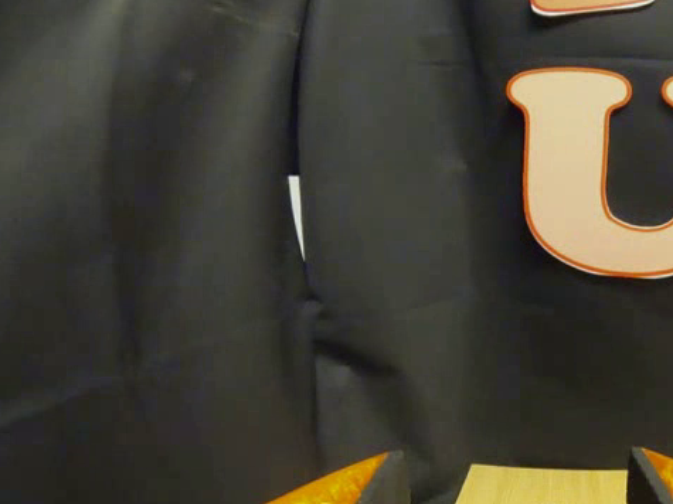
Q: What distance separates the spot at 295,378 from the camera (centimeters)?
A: 55.3 centimeters
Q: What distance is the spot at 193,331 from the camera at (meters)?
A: 0.449 meters
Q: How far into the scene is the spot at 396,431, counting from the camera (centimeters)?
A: 59.9 centimeters
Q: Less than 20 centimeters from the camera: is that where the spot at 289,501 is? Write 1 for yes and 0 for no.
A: 1
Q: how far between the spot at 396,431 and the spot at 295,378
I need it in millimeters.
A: 175 millimeters
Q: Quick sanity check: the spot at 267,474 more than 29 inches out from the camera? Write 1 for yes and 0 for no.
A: 0
